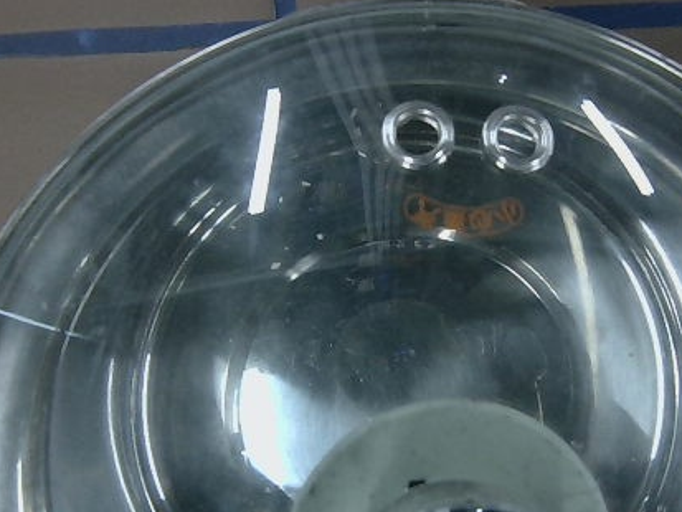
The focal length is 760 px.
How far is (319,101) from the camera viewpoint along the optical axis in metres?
0.199

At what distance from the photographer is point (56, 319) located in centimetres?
19.9

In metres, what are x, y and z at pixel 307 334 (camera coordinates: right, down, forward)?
(-0.011, 0.026, 0.256)

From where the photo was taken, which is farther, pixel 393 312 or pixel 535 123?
pixel 393 312

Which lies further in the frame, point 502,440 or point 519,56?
point 519,56

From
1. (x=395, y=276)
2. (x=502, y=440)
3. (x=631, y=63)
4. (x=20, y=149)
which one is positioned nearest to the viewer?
(x=502, y=440)

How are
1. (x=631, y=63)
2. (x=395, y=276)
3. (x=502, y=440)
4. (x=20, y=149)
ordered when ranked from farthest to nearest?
(x=20, y=149), (x=395, y=276), (x=631, y=63), (x=502, y=440)

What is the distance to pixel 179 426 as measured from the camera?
24.3 centimetres

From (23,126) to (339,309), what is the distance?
158 mm

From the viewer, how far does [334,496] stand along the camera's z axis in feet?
0.491

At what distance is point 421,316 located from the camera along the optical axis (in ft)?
0.840

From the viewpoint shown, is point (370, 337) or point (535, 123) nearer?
point (535, 123)

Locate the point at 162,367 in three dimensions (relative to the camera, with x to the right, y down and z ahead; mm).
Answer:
(-53, 34, 236)

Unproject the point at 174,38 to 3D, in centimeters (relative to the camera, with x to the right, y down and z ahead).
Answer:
(-6.5, -8.6, 31.7)

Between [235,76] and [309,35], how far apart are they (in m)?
0.020

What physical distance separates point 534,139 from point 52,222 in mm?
124

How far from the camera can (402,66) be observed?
194 mm

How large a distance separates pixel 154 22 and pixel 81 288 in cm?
15.3

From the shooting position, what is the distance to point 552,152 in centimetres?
20.9

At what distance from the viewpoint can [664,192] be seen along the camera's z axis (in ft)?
0.656

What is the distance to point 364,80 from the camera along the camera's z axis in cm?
19.6

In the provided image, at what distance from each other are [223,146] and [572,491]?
11.9 centimetres

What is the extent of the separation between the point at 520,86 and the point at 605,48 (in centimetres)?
2.3
